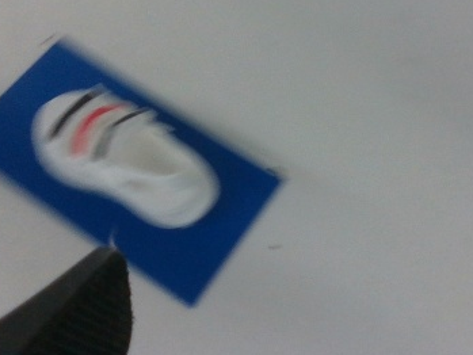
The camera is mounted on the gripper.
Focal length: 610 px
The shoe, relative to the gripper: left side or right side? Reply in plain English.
Horizontally, the shoe is offset from the gripper to the left.

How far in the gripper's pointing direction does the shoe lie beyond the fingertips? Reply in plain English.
Moving straight along its axis, the tool tip reaches the level of the shoe after 9.0 inches.

